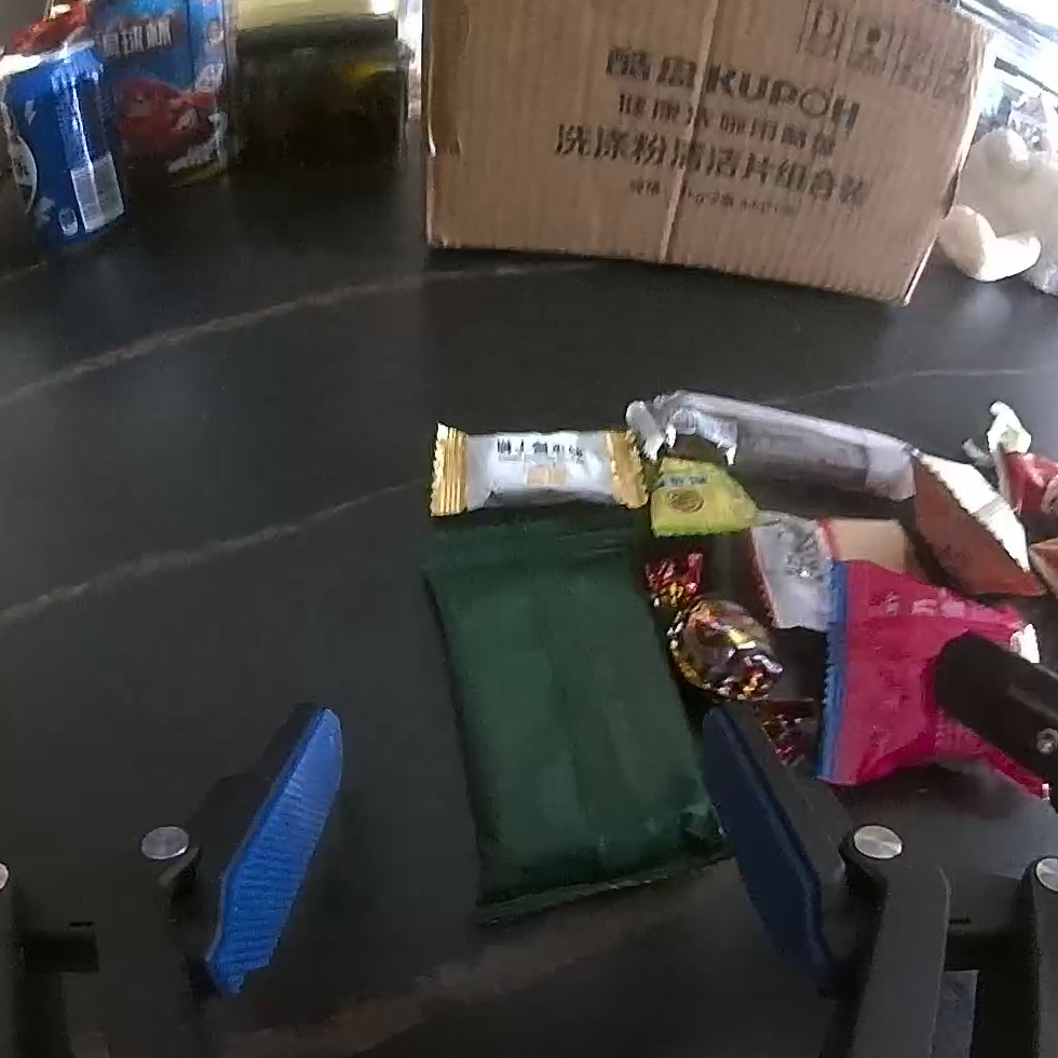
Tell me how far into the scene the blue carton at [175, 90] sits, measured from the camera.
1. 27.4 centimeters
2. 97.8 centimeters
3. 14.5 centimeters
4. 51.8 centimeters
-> 1
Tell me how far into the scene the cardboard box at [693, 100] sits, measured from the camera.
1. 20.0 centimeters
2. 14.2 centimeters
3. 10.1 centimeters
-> 1
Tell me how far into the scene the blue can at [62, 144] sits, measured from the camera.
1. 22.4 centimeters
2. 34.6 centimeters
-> 1
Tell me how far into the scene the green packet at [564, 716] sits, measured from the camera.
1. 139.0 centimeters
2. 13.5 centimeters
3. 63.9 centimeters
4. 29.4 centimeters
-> 2
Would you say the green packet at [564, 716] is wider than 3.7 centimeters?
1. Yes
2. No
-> 1
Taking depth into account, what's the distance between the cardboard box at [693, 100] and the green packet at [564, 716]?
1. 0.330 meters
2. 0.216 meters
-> 2
